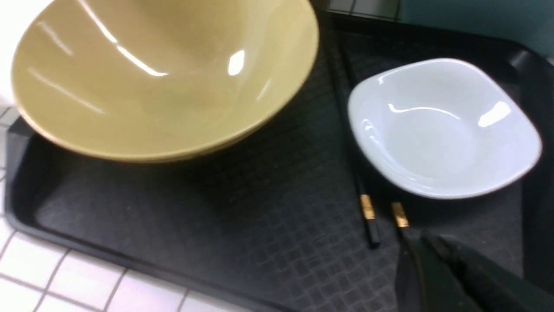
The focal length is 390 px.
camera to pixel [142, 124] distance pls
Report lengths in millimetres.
around 343mm
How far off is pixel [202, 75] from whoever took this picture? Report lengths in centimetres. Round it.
around 38cm
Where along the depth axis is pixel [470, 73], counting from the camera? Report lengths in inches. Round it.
around 13in
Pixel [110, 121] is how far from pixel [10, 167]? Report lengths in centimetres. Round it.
around 8cm
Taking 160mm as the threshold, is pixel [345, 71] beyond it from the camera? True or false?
true
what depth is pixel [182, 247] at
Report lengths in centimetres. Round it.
around 30cm
